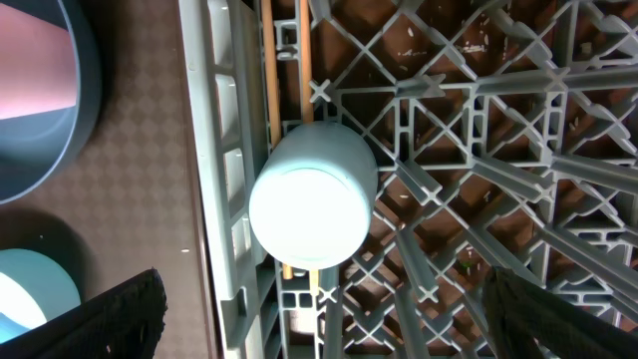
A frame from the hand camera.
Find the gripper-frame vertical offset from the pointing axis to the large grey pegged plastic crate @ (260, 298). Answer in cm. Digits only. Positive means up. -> -9.8
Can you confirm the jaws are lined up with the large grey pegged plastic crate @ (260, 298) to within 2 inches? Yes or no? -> no
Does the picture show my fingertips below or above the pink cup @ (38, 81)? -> below
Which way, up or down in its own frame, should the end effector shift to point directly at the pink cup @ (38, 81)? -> up
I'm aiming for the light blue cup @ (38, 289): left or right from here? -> left
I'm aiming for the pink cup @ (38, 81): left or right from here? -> left
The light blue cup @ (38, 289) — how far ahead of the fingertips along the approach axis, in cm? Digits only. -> 12.1
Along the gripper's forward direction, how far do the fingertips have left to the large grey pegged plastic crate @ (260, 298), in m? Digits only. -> 0.097
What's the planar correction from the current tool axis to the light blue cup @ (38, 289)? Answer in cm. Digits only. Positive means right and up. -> [-22.1, -11.5]
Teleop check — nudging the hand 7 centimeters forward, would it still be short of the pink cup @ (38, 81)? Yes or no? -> yes
